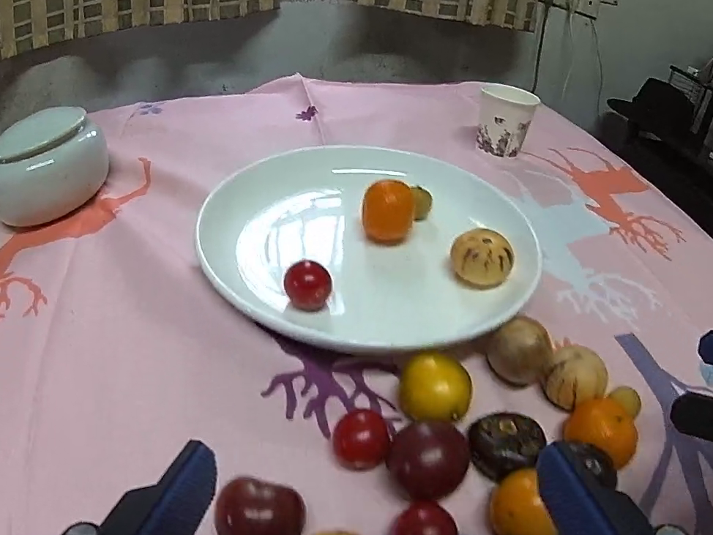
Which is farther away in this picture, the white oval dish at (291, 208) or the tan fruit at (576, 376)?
white oval dish
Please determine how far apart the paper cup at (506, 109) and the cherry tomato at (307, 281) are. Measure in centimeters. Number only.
32.6
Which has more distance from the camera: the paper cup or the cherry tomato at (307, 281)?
paper cup
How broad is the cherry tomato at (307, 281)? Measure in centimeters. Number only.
2.8
